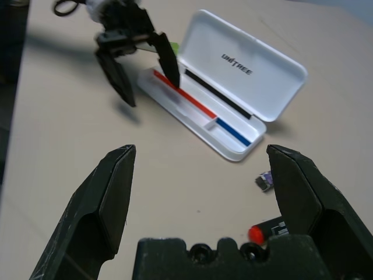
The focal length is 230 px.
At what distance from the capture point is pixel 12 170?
0.22m

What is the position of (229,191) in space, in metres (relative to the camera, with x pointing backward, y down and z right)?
(-0.266, 0.060, 0.052)

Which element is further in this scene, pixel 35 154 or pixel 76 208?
pixel 35 154

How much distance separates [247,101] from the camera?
12.58 inches

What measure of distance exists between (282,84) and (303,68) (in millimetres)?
29

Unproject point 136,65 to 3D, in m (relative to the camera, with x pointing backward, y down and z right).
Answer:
(-0.382, -0.123, -0.078)

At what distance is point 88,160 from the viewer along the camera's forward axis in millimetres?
249

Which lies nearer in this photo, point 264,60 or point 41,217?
point 41,217

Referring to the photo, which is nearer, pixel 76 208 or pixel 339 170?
pixel 76 208

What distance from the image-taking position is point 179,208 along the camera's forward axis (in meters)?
0.24

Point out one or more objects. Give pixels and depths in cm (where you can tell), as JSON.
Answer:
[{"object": "black pen", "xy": [218, 93], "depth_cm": 34.0}, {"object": "red pen", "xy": [183, 95], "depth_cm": 34.2}, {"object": "light green highlighter", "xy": [177, 48]}, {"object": "blue pen", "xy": [233, 131], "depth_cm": 32.2}]

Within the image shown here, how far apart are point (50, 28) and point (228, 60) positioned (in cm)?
31.5

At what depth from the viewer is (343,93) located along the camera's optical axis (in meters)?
0.50

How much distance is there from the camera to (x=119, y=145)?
270mm

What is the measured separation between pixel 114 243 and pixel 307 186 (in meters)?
0.08

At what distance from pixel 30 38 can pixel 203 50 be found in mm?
274

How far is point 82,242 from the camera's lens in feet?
0.23

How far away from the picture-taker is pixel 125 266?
0.19m
